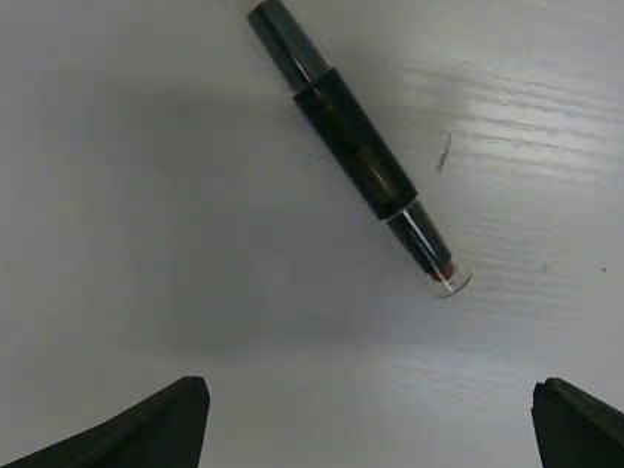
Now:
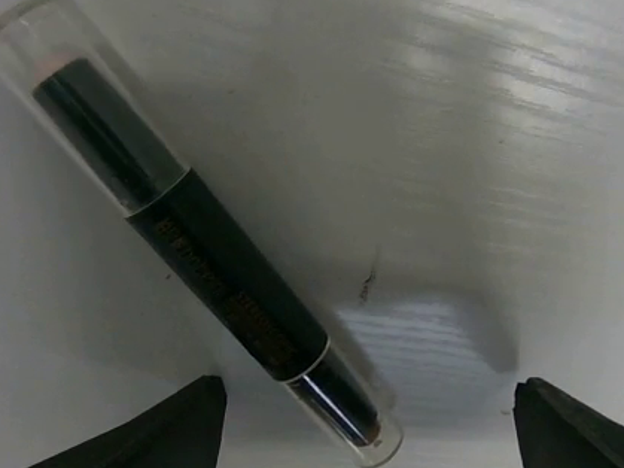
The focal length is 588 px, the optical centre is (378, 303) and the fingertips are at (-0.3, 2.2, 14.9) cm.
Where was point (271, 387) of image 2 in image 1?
[375, 238]
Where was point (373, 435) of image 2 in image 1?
[448, 274]
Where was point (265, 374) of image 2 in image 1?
[372, 217]
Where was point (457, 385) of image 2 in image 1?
[508, 243]
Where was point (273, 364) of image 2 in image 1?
[381, 203]
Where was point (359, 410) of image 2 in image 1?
[439, 247]
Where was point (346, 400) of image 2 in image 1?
[431, 238]
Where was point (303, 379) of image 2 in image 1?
[402, 214]
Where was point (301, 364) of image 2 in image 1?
[402, 200]
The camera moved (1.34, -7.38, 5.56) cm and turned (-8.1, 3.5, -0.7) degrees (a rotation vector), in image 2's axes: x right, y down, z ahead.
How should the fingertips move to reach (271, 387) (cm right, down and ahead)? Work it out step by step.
In image 1: (375, 238)
Lens distortion: small
With the camera's turn undone = (375, 238) rotated by (8.1, -3.5, 0.7) degrees = (340, 151)
Parallax in y = 151 - 387 = -236 px
Pixels from centre = 151 - 303 = -152 px
Depth = (focal length * move down - pixels from centre * move ahead) / parallax = (588 * (-7.38) - (-152) * 5.56) / (-236) = (-4339.44 - (-845.12)) / (-236) = -3494.32 / (-236) = 14.8 cm
Right of the camera = (x - centre x) * depth / focal length = (271 - 378) * 14.8 / 588 = -2.7 cm
Down from the camera = (y - centre y) * depth / focal length = (387 - 303) * 14.8 / 588 = 2.1 cm
From the fingertips = (right, down, depth) - fingertips = (-2.7, 2.1, 14.8) - (-0.3, 2.2, 14.9) = (-2.4, -0.1, -0.1) cm
Between the fingers? maybe
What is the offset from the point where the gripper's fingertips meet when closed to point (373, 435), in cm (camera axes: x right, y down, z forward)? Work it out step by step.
In image 1: (448, 274)
Lens distortion: small
With the camera's turn undone = (448, 274) rotated by (8.1, -3.5, 0.7) degrees = (413, 191)
Parallax in y = 191 - 435 = -244 px
Pixels from centre = 191 - 303 = -112 px
Depth = (focal length * move down - pixels from centre * move ahead) / parallax = (588 * (-7.38) - (-112) * 5.56) / (-244) = (-4339.44 - (-622.72)) / (-244) = -3716.72 / (-244) = 15.2 cm
Right of the camera = (x - centre x) * depth / focal length = (373 - 378) * 15.2 / 588 = -0.1 cm
Down from the camera = (y - centre y) * depth / focal length = (435 - 303) * 15.2 / 588 = 3.4 cm
From the fingertips = (right, down, depth) - fingertips = (-0.1, 3.4, 15.2) - (-0.3, 2.2, 14.9) = (0.2, 1.2, 0.3) cm
Between the fingers? maybe
